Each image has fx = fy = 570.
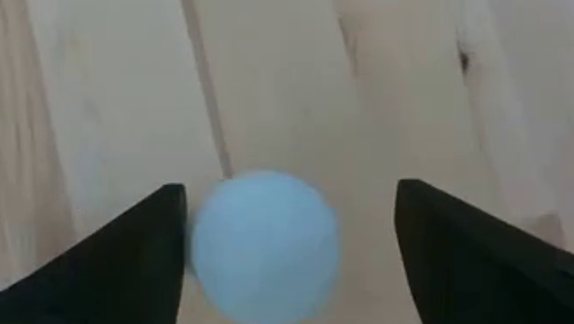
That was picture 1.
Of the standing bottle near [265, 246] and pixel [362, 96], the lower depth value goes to the standing bottle near [265, 246].
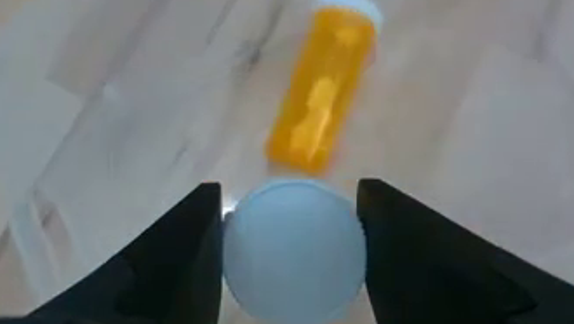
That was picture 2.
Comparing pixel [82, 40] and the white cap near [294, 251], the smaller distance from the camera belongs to the white cap near [294, 251].
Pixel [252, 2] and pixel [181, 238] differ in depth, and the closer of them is pixel [181, 238].
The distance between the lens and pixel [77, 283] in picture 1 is 7 cm.
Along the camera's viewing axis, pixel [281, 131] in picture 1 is 16 cm out.
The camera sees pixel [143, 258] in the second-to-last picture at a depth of 8 cm.
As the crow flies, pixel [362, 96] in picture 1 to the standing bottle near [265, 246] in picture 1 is 8 cm.
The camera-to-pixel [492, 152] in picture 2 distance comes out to 22 cm.
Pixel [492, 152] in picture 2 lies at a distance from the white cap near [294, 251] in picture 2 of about 14 cm.
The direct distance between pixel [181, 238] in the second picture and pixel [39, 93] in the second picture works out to 17 cm.
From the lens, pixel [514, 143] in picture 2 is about 22 cm away.
